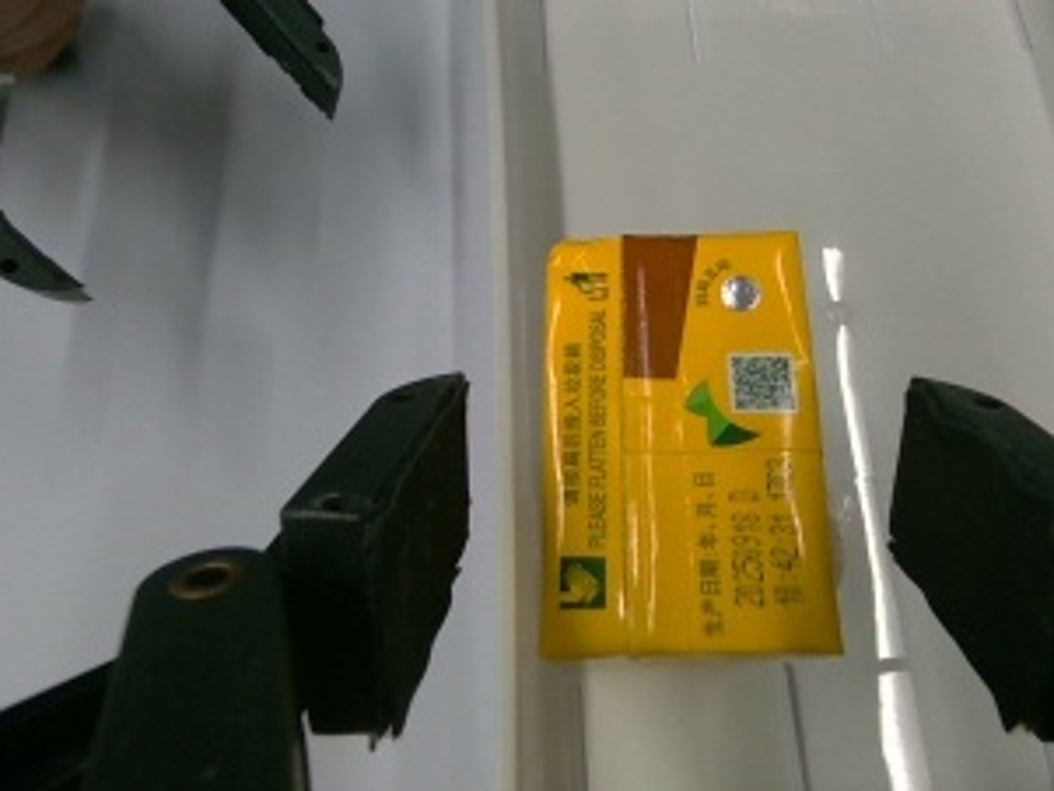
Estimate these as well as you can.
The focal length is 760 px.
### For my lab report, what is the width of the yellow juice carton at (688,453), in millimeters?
~40 mm

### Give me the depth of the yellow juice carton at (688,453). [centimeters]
~10.9 cm

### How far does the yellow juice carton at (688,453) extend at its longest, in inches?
~2.5 in

